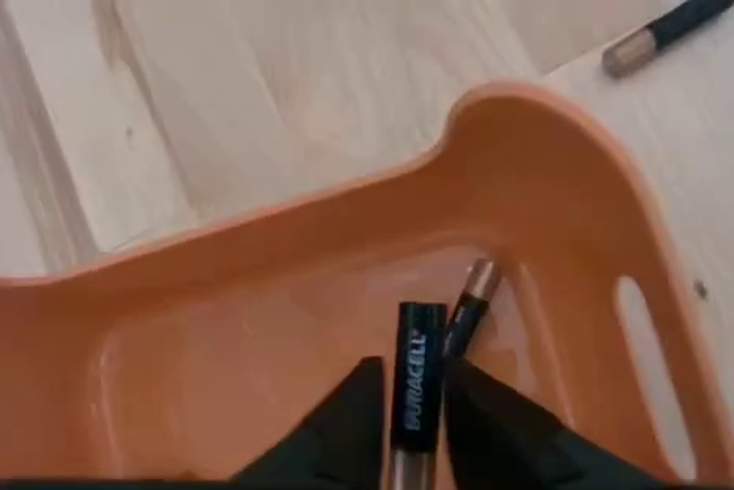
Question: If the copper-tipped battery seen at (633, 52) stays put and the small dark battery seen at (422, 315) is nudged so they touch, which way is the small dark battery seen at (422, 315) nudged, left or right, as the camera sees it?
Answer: right

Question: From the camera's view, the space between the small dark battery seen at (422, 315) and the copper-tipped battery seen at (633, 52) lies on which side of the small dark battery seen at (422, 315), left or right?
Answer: right

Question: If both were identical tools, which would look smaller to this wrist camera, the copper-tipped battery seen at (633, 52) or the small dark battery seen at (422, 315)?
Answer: the copper-tipped battery

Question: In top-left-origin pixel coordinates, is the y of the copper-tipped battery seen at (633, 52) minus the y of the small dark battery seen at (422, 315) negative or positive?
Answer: negative

